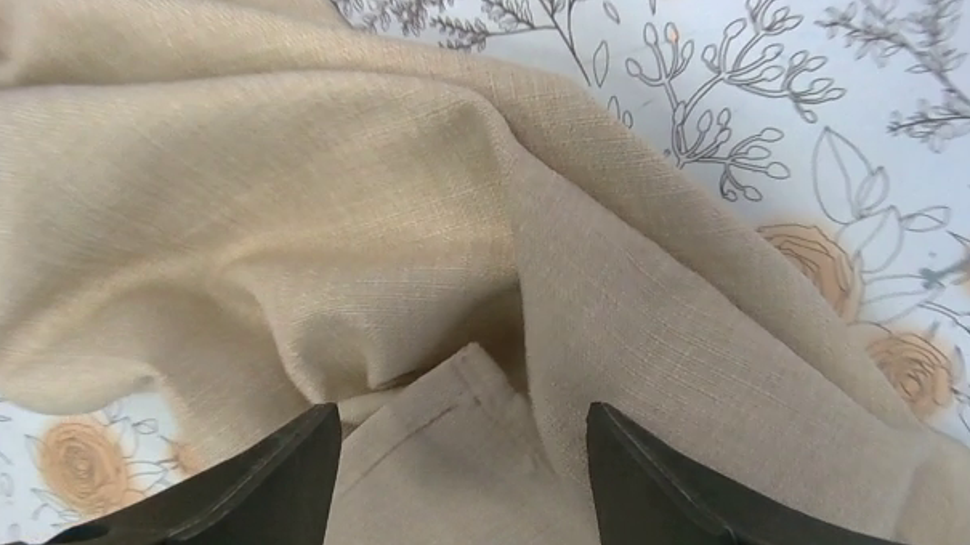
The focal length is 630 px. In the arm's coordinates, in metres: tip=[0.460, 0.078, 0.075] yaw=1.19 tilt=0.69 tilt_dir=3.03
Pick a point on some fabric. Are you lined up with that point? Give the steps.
Fabric: at (175, 230)
Spot straight below the gripper: (478, 394)
Offset right in the image ≈ -0.092 m
Offset up in the image ≈ 0.042 m
Image right, in the arm's axes = (cos(yaw), sin(yaw)) = (cos(1.19), sin(1.19)) = (0.372, 0.928)
Image up, in the arm's axes = (-sin(yaw), cos(yaw)) = (-0.928, 0.372)
Move = offset right × image right + offset up × image up = -0.092 × (0.372, 0.928) + 0.042 × (-0.928, 0.372) = (-0.073, -0.070) m
New position = tip + move = (0.460, 0.078) + (-0.073, -0.070) = (0.387, 0.008) m
Distance to move = √((-0.073)² + (-0.070)²) = 0.101 m
Lined up (within 0.02 m)? 0.101 ≥ 0.02, so no
